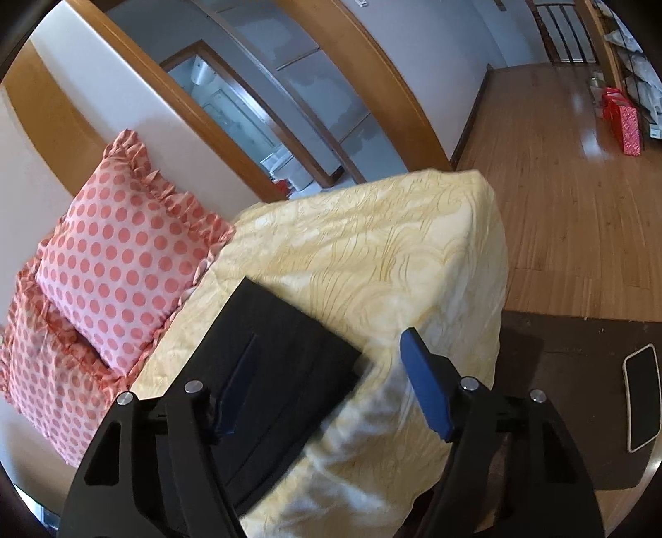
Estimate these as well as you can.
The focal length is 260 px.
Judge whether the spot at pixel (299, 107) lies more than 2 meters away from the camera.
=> No.
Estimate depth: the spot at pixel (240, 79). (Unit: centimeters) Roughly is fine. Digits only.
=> 180
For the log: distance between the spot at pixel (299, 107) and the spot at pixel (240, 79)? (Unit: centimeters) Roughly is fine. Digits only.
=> 143
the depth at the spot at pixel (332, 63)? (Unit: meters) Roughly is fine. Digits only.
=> 1.12
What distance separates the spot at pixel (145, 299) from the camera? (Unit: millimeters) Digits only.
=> 392
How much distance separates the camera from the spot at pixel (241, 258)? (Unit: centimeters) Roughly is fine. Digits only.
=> 34
